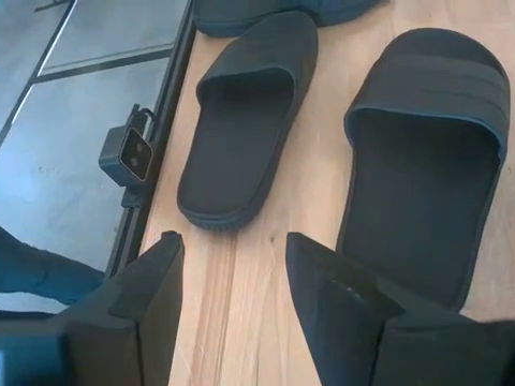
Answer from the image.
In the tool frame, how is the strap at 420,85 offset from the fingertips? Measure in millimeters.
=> right: 143 mm, up: 41 mm, forward: 165 mm
